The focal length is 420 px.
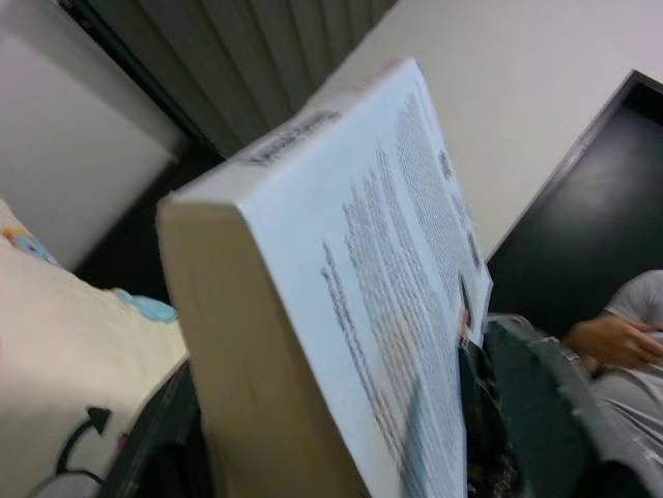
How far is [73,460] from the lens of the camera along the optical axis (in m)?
0.29

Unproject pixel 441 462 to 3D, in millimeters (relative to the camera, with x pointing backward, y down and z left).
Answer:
(-99, 50, -25)

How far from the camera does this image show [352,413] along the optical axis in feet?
0.22

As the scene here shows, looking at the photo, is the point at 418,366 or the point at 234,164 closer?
the point at 234,164

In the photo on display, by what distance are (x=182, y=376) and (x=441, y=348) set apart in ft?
0.24

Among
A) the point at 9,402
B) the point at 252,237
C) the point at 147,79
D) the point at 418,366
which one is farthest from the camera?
the point at 147,79

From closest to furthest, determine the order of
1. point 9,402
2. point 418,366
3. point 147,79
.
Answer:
point 418,366
point 9,402
point 147,79

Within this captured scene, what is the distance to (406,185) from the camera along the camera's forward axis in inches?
4.78

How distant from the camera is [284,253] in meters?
0.06

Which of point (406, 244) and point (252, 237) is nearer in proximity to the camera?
point (252, 237)

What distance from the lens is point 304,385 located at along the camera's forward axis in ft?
0.20

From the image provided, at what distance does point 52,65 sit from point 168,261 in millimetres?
982

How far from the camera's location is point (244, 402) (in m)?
0.06

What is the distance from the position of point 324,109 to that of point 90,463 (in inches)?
12.54

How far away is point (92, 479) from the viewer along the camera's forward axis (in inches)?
11.48

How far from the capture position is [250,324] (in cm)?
6.1

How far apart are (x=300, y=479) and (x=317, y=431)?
0.033 feet

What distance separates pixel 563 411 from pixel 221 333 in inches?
2.38

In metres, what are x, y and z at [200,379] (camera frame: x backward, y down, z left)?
(-0.065, 0.020, 0.021)

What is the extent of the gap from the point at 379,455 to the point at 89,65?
3.316ft

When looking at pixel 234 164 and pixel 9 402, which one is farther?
pixel 9 402

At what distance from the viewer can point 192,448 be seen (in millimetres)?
64

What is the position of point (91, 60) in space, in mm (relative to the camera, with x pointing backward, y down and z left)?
(-843, -380, 492)
